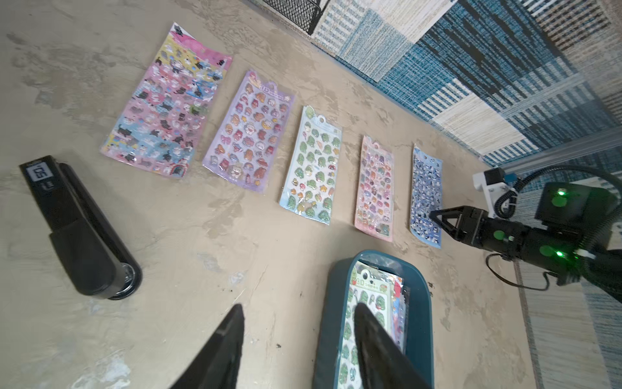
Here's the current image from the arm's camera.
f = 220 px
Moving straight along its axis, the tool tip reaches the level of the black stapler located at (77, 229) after 9 cm.
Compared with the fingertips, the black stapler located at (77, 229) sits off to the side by 19 cm to the left.
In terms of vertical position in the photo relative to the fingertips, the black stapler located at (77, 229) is further up.
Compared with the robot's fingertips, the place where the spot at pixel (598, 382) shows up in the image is lower.
